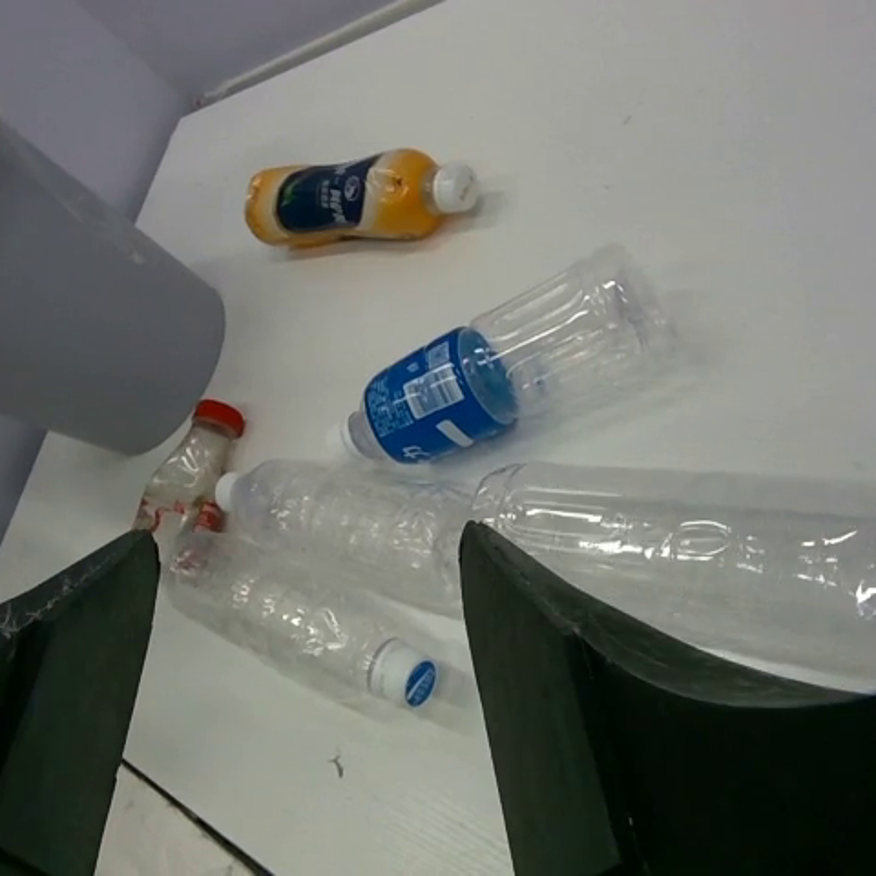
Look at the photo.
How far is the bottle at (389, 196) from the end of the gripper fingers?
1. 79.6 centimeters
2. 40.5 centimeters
2
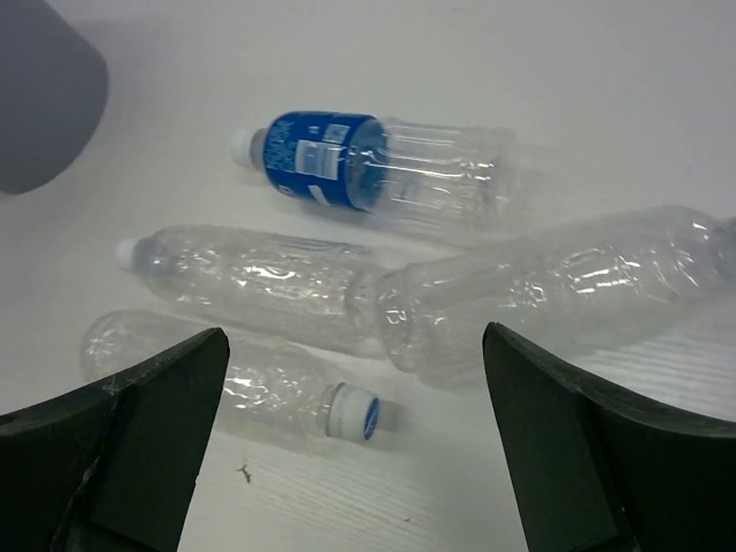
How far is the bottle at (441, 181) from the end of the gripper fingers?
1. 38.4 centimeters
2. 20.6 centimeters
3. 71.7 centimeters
2
